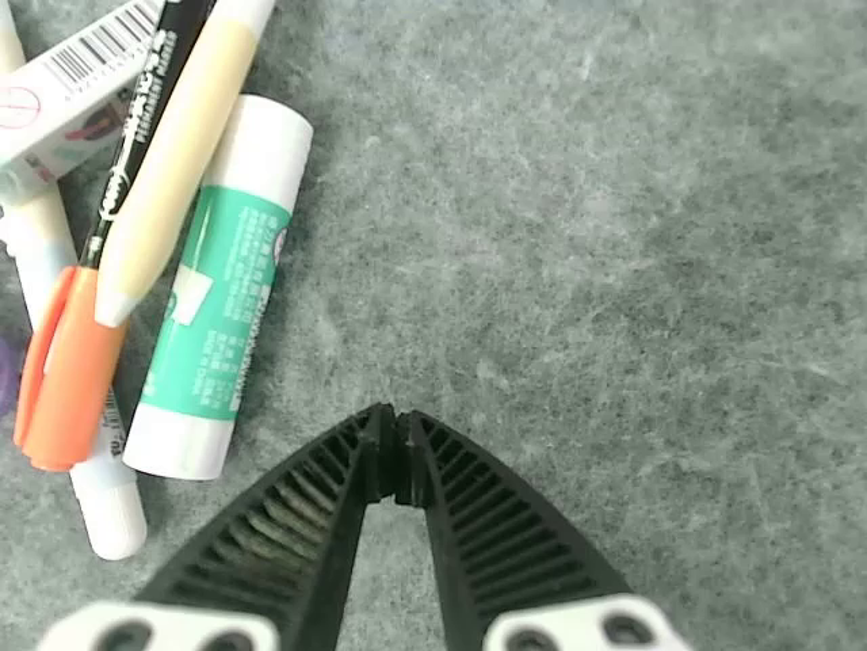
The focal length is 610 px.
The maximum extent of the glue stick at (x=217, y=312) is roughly 3 in.
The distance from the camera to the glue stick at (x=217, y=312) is 5 in.
